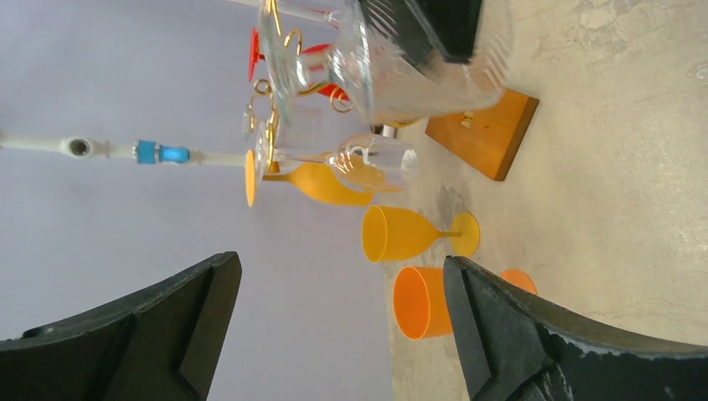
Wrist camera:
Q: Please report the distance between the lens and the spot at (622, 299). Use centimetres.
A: Close to 35.6 centimetres.
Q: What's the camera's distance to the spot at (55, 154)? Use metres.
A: About 0.672 metres.
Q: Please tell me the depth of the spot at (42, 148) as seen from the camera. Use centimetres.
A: Around 58.0 centimetres.
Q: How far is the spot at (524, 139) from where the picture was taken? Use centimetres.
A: Roughly 48.3 centimetres from the viewpoint.
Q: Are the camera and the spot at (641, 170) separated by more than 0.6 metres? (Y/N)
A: N.
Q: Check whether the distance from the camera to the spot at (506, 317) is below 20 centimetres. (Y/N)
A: Y.
